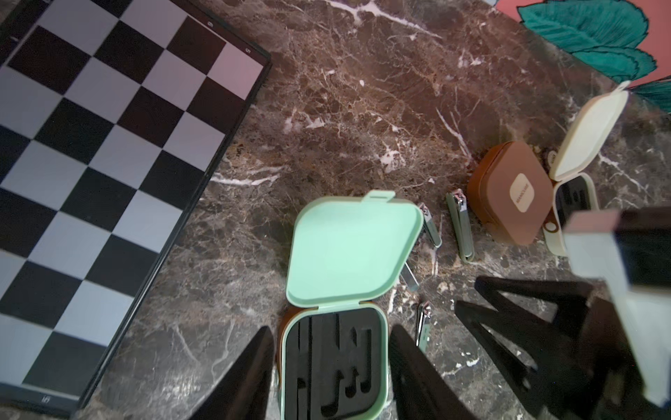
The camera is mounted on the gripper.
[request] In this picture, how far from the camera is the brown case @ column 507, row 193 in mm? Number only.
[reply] 293
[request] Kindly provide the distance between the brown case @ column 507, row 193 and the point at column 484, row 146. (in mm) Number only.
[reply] 69
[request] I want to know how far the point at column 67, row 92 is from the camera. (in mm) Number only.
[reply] 156
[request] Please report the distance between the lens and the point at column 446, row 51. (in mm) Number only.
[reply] 306
